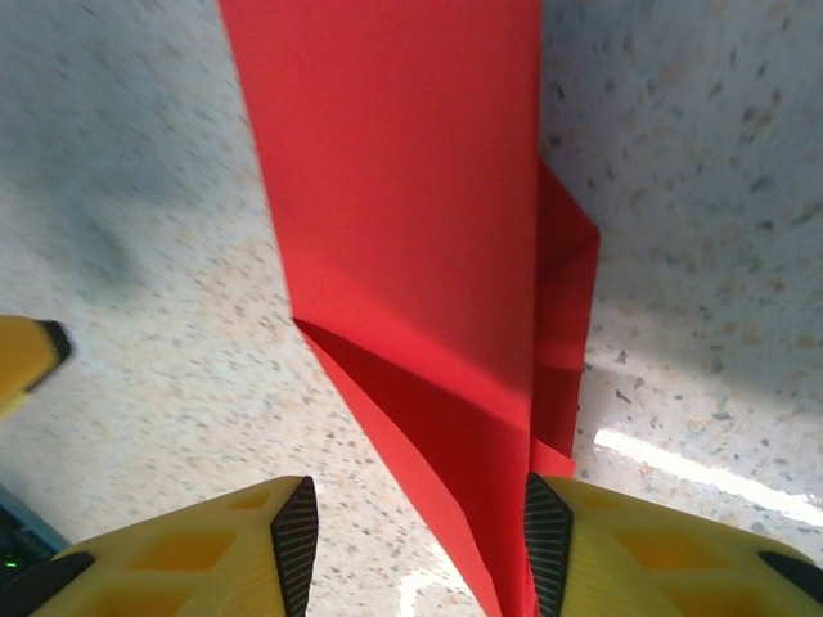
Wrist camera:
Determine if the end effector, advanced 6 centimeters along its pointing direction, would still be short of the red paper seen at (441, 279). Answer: No.
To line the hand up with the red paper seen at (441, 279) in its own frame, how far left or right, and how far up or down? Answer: Right: 0.5 centimeters and up: 2.4 centimeters.
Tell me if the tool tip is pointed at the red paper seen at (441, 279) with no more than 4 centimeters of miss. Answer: Yes.
